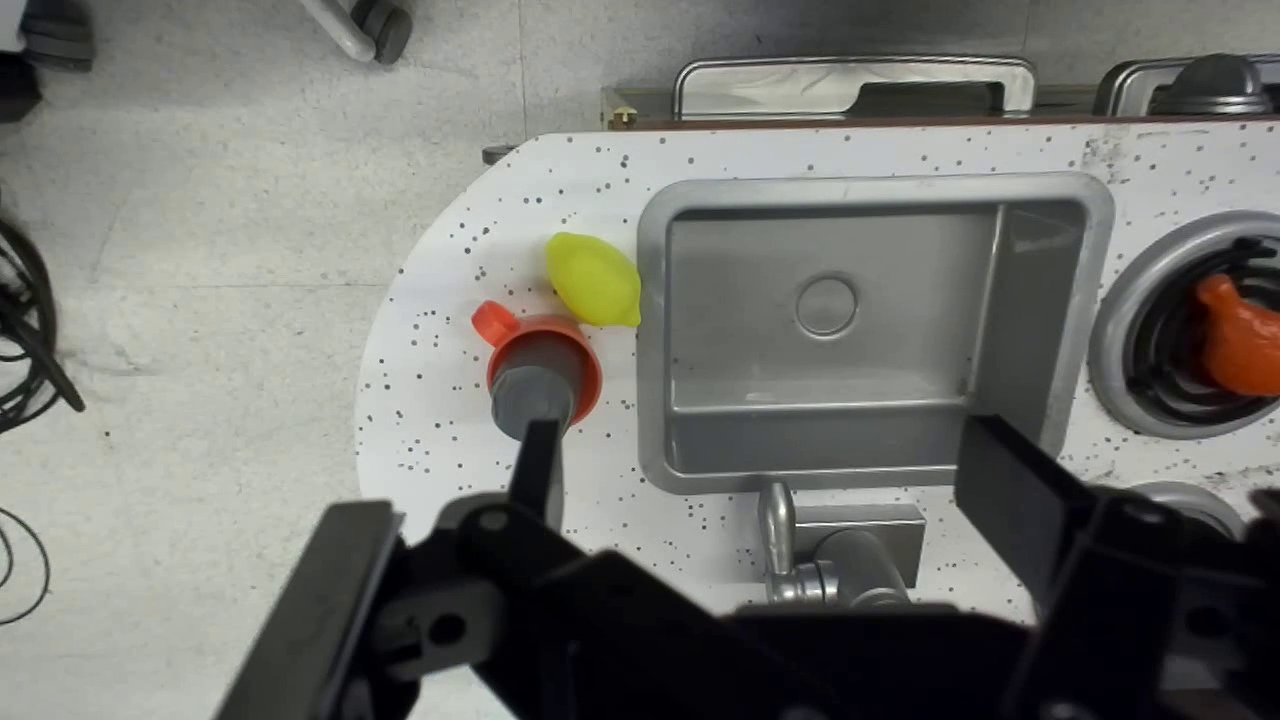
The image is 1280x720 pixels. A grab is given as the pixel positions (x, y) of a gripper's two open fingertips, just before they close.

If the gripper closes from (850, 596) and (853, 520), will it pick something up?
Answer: Yes

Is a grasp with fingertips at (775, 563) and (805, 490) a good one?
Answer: No

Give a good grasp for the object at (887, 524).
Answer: [[725, 496], [815, 484]]

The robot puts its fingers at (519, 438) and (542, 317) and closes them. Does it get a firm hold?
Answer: Yes

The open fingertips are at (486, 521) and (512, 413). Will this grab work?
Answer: No

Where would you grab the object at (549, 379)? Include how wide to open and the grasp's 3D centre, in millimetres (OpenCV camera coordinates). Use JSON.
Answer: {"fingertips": [[467, 349], [625, 387]], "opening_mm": 80, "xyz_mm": [-45, 4, 365]}

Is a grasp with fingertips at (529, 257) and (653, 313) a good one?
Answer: Yes

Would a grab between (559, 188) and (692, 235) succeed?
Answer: No

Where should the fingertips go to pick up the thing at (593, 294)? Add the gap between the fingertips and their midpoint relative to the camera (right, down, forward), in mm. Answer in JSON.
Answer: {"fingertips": [[536, 261], [649, 270]], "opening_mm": 58, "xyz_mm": [-23, -49, 379]}

